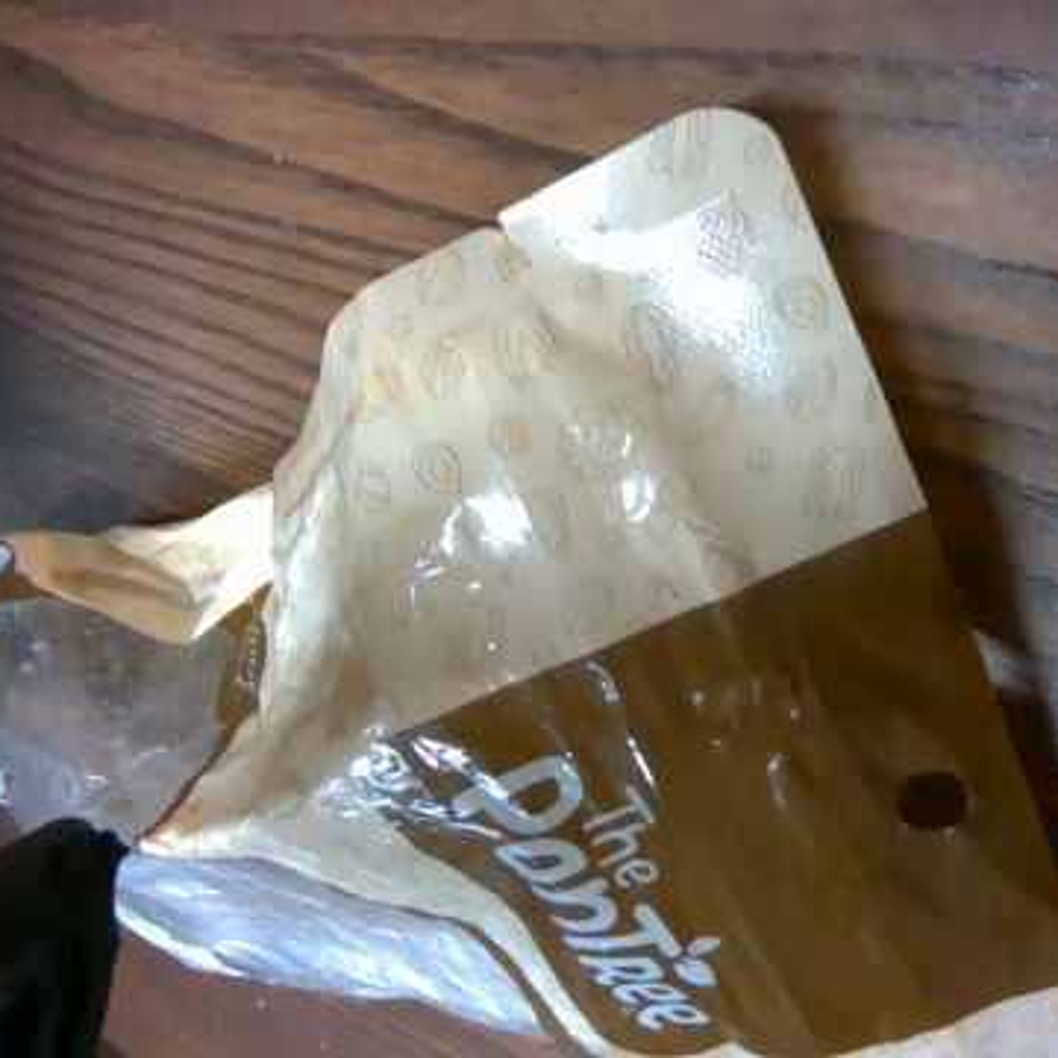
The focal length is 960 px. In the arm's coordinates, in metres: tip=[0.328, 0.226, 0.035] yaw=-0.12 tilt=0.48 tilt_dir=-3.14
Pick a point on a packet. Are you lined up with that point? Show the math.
Packet: at (518, 709)
Spot straight below the gripper: (670, 794)
Gap right in the image ≈ -0.016 m
Gap up in the image ≈ 0.008 m
Image right, in the arm's axes = (cos(yaw), sin(yaw)) = (cos(-0.12), sin(-0.12)) = (0.993, -0.120)
Image up, in the arm's axes = (-sin(yaw), cos(yaw)) = (0.120, 0.993)
Move = gap right × image right + gap up × image up = -0.016 × (0.993, -0.120) + 0.008 × (0.120, 0.993) = (-0.015, 0.010) m
New position = tip + move = (0.328, 0.226) + (-0.015, 0.010) = (0.313, 0.236) m
Distance to move = √((-0.015)² + 0.010²) = 0.018 m
Lined up (within 0.02 m)? 0.018 < 0.02, so yes
